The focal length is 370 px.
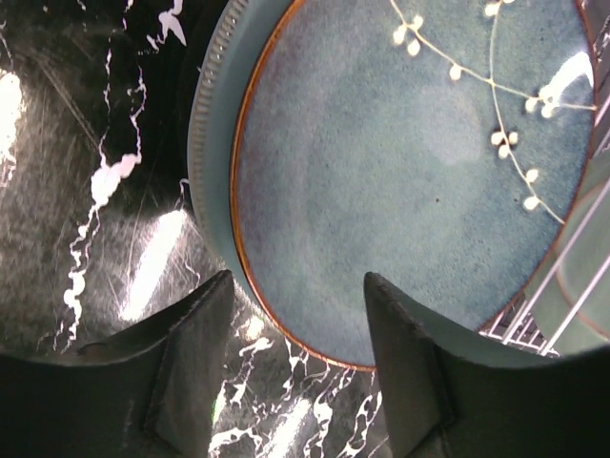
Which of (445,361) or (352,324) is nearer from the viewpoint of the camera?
(445,361)

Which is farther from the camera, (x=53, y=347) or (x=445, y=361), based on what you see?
(x=53, y=347)

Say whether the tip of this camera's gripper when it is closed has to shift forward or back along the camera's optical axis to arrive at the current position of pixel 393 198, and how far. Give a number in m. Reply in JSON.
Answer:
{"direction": "forward", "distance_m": 0.043}

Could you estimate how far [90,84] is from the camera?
0.15 metres

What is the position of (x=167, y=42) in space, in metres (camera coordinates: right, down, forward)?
(-0.058, -0.079, 0.154)

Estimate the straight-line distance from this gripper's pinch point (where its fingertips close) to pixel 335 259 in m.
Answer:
0.04

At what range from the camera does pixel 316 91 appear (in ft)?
0.49

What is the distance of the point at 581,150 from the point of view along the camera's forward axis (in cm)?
21.4

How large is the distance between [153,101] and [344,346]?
14.6 centimetres

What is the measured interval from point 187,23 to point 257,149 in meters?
0.07

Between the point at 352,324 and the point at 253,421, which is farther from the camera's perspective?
the point at 253,421

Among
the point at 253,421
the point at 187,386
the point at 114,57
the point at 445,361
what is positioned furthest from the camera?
the point at 253,421

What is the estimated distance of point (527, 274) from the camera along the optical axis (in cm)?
23.1

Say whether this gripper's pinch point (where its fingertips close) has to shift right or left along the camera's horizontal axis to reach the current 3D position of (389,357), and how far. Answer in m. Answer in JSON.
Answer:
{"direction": "right", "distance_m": 0.026}

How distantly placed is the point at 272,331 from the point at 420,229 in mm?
114

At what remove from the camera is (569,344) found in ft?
0.86

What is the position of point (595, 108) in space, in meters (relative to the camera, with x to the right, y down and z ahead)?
(0.160, -0.069, 0.204)

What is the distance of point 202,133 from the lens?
138 millimetres

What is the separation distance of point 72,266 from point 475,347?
0.17 m

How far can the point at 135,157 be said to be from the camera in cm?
16.5

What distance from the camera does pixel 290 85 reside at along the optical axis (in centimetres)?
13.9

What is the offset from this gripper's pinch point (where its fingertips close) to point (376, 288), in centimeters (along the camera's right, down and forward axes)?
(2.6, 0.0, -2.0)

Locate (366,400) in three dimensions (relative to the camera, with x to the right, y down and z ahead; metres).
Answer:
(0.053, 0.146, 0.323)

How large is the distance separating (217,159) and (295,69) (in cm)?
4.5

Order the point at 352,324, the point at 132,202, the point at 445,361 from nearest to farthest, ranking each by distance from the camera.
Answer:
the point at 445,361 < the point at 132,202 < the point at 352,324

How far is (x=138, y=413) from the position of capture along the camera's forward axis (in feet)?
0.21

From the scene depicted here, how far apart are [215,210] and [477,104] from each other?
14.7 centimetres
